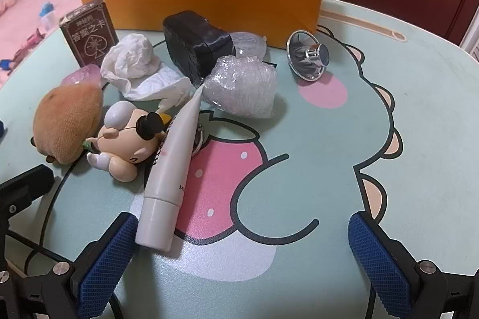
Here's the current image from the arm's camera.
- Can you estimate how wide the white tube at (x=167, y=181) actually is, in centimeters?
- approx. 1.6 cm
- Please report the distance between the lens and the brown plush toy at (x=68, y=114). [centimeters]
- approx. 11.5 cm
